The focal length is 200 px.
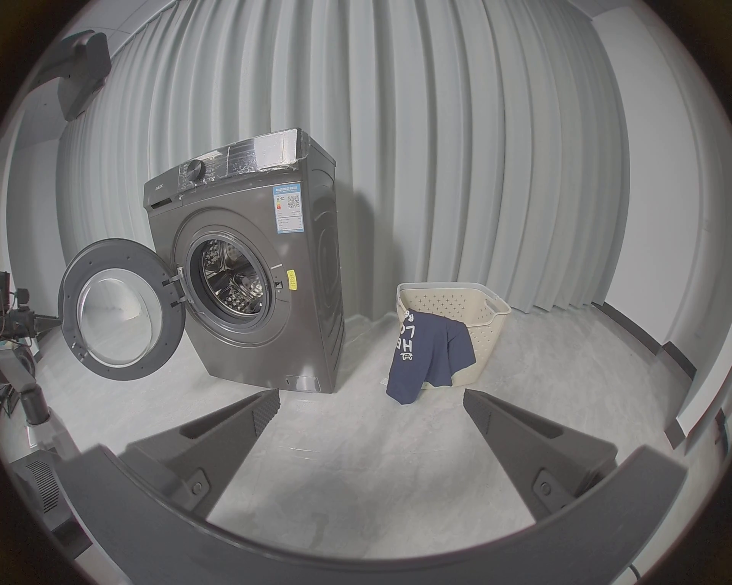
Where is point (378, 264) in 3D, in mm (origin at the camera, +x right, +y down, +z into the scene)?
(62, -149, 1035)

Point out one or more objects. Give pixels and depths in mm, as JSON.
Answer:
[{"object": "basket", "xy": [472, 306], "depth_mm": 813}]

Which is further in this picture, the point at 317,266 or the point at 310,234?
the point at 317,266

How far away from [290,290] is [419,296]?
1.710 ft

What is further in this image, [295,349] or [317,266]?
[295,349]

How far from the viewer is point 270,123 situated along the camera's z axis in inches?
29.38

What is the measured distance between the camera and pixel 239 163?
359 millimetres

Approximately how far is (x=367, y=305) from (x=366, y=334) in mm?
181

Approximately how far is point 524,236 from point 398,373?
1.08 metres

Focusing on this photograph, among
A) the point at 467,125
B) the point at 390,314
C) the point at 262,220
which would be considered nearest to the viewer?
the point at 262,220

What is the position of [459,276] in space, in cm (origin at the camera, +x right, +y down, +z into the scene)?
(52.6, -9.5, 106.9)

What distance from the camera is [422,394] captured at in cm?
70.4

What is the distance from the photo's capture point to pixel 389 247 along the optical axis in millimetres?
1049

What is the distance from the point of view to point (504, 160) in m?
0.79

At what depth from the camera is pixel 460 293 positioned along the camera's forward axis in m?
0.81

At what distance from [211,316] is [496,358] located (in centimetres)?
123.2

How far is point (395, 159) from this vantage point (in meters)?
0.85

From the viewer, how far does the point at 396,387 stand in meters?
0.63
